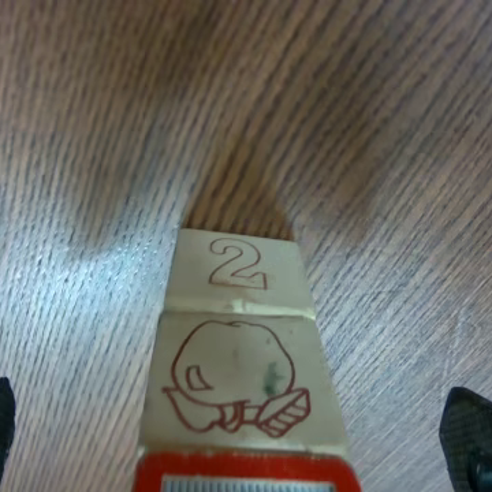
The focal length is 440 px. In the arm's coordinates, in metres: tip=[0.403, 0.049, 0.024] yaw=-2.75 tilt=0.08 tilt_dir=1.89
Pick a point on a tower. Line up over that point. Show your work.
Tower: pixel (235, 357)
Spot straight below the gripper: (229, 307)
Offset right in the image ≈ 0.002 m
Offset up in the image ≈ 0.020 m (as if seen from straight overhead; perspective puts the point's pixel below the landing spot)
Image right, in the arm's axes = (cos(yaw), sin(yaw)) = (cos(-2.75), sin(-2.75)) = (-0.924, -0.382)
Image up, in the arm's axes = (-sin(yaw), cos(yaw)) = (0.382, -0.924)
Move = offset right * image right + offset up * image up = 0.002 * (-0.924, -0.382) + 0.020 * (0.382, -0.924) = (0.006, -0.019) m
Goal = tip + move = (0.403, 0.049) + (0.006, -0.019) = (0.409, 0.030) m
Length of the move = sqrt(0.006^2 + (-0.019)^2) = 0.01992 m
Lined up already (within 0.02 m)? 0.01992 < 0.02, so yes
